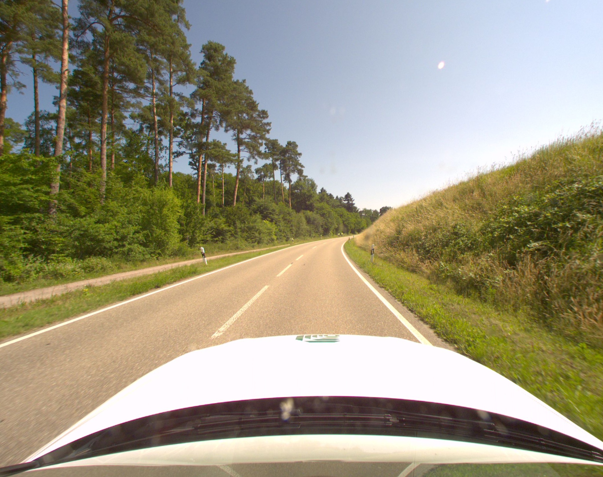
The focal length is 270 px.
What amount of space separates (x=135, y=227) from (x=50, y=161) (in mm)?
7710

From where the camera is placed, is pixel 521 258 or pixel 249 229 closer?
pixel 521 258

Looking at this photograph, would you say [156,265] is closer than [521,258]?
No

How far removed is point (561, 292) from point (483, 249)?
3.13m

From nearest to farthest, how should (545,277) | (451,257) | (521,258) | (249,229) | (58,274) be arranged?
(545,277) → (521,258) → (451,257) → (58,274) → (249,229)

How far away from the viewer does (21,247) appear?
1235 centimetres

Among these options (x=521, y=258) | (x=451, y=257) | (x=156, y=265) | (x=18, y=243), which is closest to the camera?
(x=521, y=258)

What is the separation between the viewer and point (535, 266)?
211 inches

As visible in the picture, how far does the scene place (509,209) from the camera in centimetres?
817

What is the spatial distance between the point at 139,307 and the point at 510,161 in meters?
15.8

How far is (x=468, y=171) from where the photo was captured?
15447 mm

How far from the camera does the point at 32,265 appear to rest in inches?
562

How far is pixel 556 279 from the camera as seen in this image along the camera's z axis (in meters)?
4.79

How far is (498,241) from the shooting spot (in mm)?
7512

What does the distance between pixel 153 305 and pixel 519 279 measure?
7.86 metres

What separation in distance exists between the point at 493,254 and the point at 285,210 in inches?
2192

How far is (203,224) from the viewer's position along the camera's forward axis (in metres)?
31.8

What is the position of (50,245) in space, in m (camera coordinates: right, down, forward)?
(-13.09, 0.36, 14.73)

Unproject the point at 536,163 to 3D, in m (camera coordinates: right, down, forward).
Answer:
(9.16, -2.88, 9.98)

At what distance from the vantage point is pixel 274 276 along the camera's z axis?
9.97m

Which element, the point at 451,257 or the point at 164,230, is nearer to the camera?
the point at 451,257

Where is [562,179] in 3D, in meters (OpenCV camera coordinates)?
(7.63, -1.71, 7.49)

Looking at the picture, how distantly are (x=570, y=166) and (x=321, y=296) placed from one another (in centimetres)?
872
